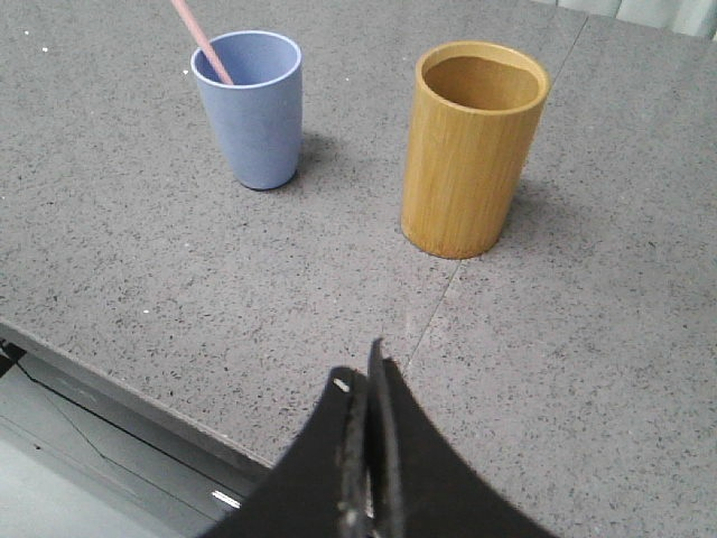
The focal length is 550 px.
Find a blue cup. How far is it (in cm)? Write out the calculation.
Pixel: (252, 109)
Edge pixels: (237, 31), (284, 183)
Span in pixels = sqrt((284 - 237)^2 + (183 - 31)^2) = 159 px
True span: about 12.0 cm
Distance from the camera = focal length * true span / span in pixels = 550 * 12.0 / 159 = 41.5 cm
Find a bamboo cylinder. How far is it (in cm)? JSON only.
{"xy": [473, 149], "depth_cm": 33.5}
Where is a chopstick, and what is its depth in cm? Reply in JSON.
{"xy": [203, 42], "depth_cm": 40.2}
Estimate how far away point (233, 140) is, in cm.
41.6
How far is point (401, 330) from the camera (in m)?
0.374
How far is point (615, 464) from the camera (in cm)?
31.6
